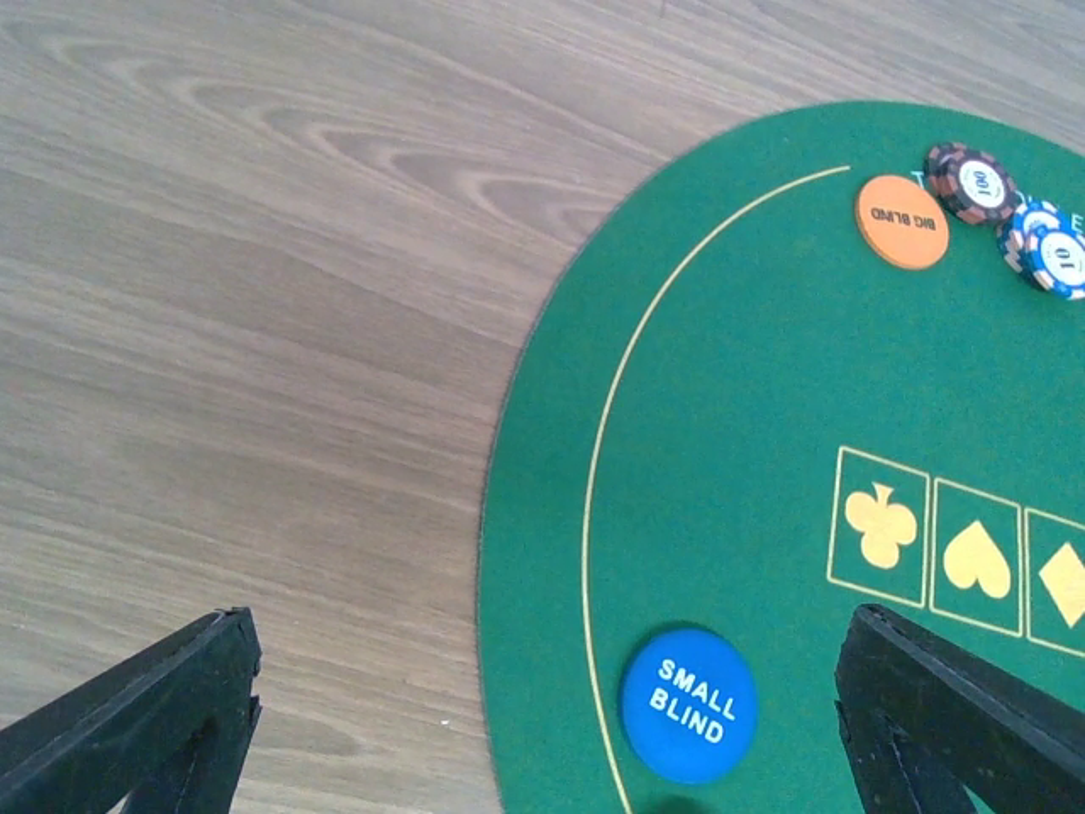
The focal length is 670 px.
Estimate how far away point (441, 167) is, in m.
0.269
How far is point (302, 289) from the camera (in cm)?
24.0
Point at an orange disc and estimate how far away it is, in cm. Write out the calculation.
Position in the image: (902, 219)
Endpoints: (865, 185), (938, 258)
Size in the image = sqrt((938 - 865)**2 + (258 - 185)**2) = 103 px
Actual size ~ 4.9 cm
Distance from the camera = focal length * actual size / size in the image = 670 * 4.9 / 103 = 31.9 cm
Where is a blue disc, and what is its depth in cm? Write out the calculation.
Position in the image: (687, 685)
Endpoints: (637, 654), (740, 757)
Size in the image = sqrt((740 - 637)**2 + (757 - 654)**2) = 146 px
Actual size ~ 4.9 cm
Distance from the camera = focal length * actual size / size in the image = 670 * 4.9 / 146 = 22.5 cm
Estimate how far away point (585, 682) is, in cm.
22.0
